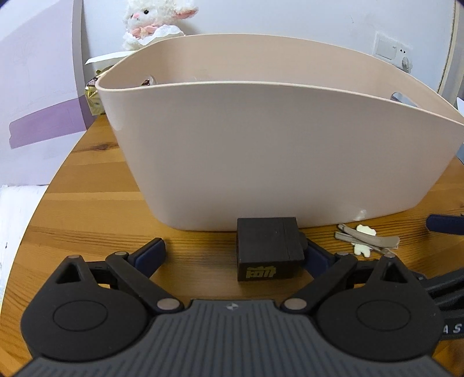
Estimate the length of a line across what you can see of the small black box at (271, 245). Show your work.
Physical size ≈ 3.9 cm
Edges: (271, 217), (272, 279)
Size in pixels = √((272 - 271)² + (279 - 217)²) = 62 px
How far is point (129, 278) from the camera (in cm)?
7.3
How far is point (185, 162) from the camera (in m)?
0.100
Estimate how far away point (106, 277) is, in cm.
8.5
